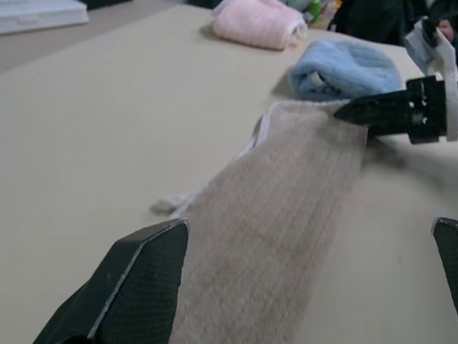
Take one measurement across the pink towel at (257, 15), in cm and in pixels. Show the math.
Actual size ≈ 16.1 cm
Edge pixels: (218, 5), (306, 29)
Apparent size = √((306 − 218)² + (29 − 5)²) = 91 px
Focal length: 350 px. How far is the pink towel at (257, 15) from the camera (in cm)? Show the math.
Distance from the camera = focal length × actual size ÷ apparent size = 350 × 16.1 ÷ 91 = 61.9 cm
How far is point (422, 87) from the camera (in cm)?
32.5
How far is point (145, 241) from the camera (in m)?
0.07
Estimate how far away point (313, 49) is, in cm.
46.7
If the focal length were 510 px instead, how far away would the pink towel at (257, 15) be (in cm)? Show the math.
Distance from the camera = focal length × actual size ÷ apparent size = 510 × 16.1 ÷ 91 = 90.2 cm
